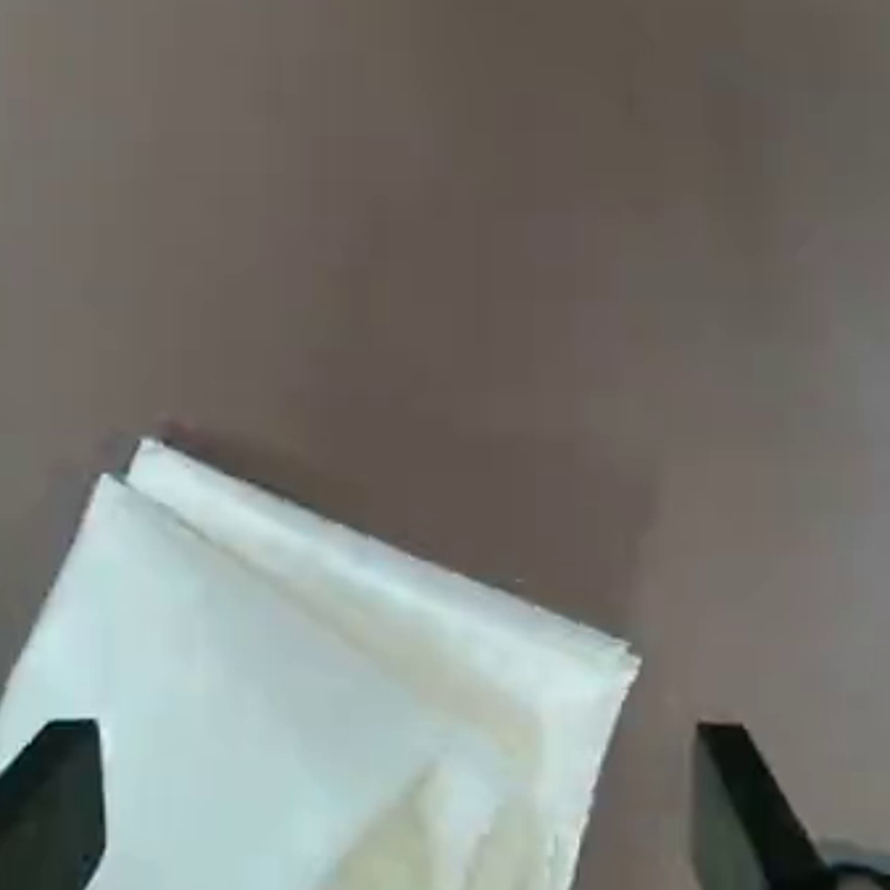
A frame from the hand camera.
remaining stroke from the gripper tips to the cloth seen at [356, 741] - 7 inches.
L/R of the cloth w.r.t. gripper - Left.
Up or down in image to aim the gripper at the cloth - Down.
